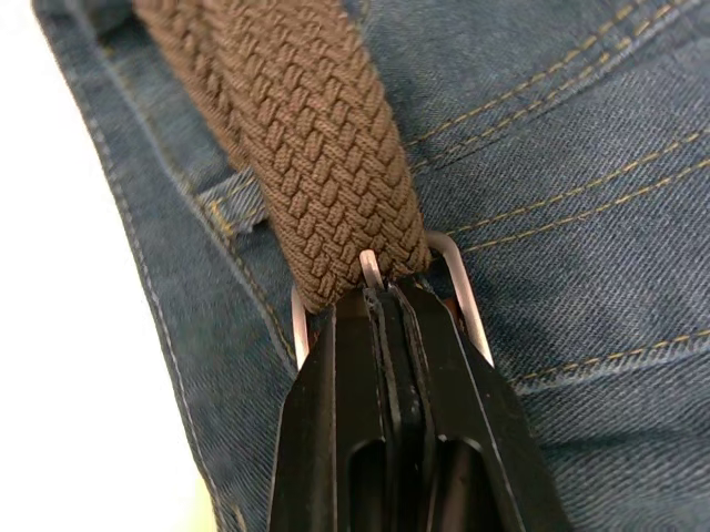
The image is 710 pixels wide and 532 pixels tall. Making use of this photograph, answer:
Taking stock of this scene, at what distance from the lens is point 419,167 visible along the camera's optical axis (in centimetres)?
10.6

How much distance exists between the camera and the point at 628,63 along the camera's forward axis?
9.6 cm

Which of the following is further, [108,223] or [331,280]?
[108,223]

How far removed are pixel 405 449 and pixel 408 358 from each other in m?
0.013

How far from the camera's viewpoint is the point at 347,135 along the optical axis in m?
0.084

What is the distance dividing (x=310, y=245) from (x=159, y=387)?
2.47 inches

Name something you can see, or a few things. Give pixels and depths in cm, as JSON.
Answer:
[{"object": "buckle", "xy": [460, 292], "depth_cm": 8.9}]

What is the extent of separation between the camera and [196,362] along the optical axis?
0.110m

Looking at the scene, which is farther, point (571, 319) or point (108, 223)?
point (108, 223)

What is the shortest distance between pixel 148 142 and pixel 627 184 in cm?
12.3

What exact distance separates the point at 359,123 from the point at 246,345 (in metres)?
0.060

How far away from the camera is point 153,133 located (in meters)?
0.123

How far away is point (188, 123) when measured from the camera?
4.71 inches

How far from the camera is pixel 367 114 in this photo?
86 mm

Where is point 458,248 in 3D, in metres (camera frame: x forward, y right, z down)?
(0.095, 0.022, -0.003)

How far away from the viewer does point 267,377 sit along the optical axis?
0.104m

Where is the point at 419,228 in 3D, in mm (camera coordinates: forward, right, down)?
(92, 14, -7)
